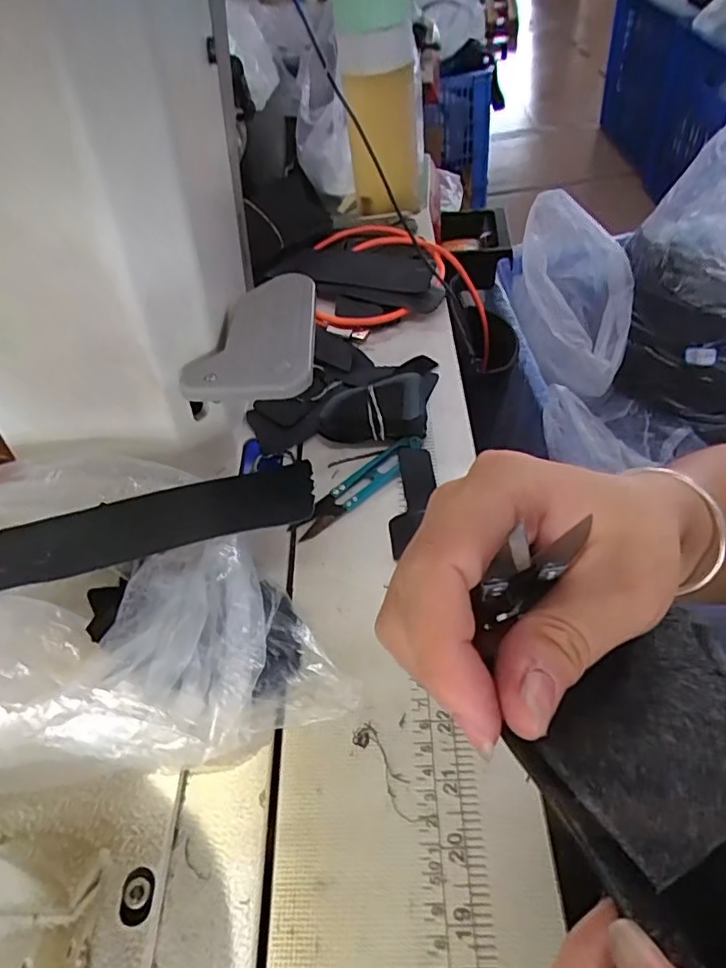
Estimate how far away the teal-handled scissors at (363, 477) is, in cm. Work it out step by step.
Edge pixels: (308, 524), (422, 440)
Physical size across the view ≈ 9.0 cm
Apparent size = √((422 - 308)² + (524 - 440)²) = 142 px
Focal length ≈ 570 px
Distance from the camera = focal length × physical size / apparent size = 570 × 9.0 / 142 = 36.1 cm
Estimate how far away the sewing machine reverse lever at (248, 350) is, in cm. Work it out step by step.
Edge pixels: (180, 371), (312, 371)
Physical size across the view ≈ 7.7 cm
Apparent size = 312 - 180 = 132 px
Distance from the camera = focal length × physical size / apparent size = 570 × 7.7 / 132 = 33.2 cm
